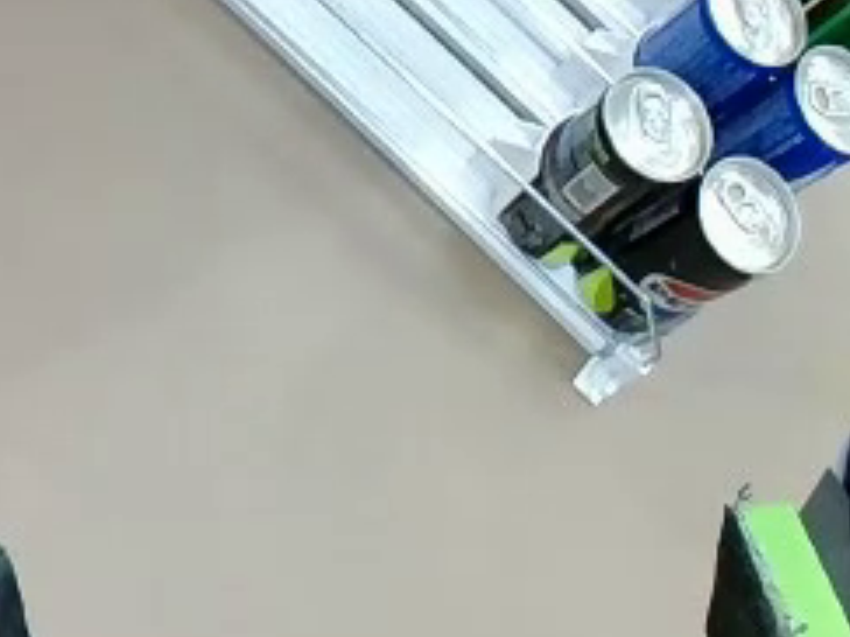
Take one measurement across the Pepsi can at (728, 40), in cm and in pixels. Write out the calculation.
Actual size ≈ 5.1 cm
Endpoints: (689, 2), (771, 83)
Size in the image = √((771 - 689)² + (83 - 2)²) = 115 px
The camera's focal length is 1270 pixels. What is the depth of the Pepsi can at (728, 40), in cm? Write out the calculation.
Depth = focal length · actual size / size in the image = 1270 · 5.1 / 115 = 56.3 cm
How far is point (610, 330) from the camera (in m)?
0.606
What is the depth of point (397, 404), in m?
0.578
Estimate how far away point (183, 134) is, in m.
0.595
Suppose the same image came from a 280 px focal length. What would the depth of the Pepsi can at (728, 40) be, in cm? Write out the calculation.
Depth = focal length · actual size / size in the image = 280 · 5.1 / 115 = 12.4 cm
